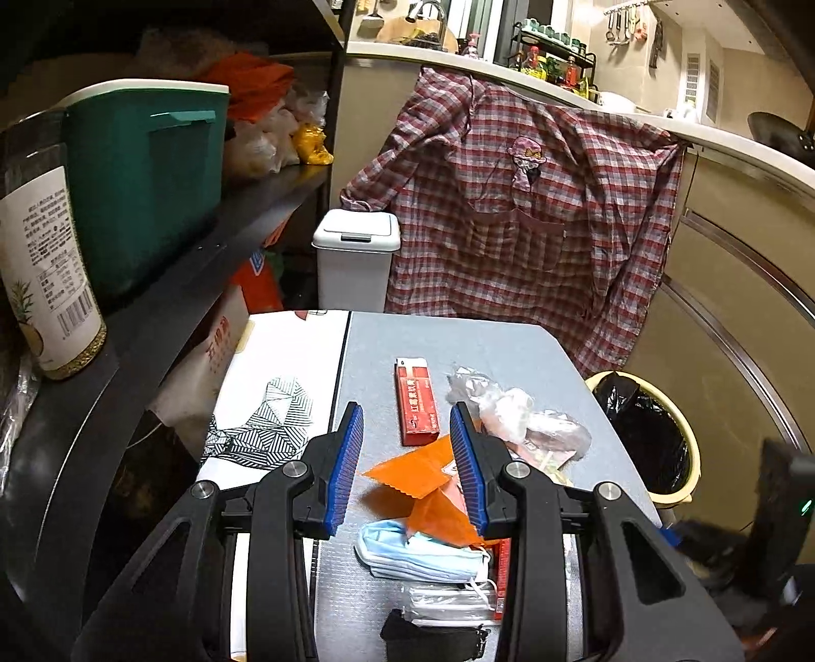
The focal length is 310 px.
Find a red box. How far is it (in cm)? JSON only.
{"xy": [417, 405], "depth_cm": 31.5}
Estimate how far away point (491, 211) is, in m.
0.817
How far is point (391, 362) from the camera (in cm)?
39.8
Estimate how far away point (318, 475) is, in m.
0.079
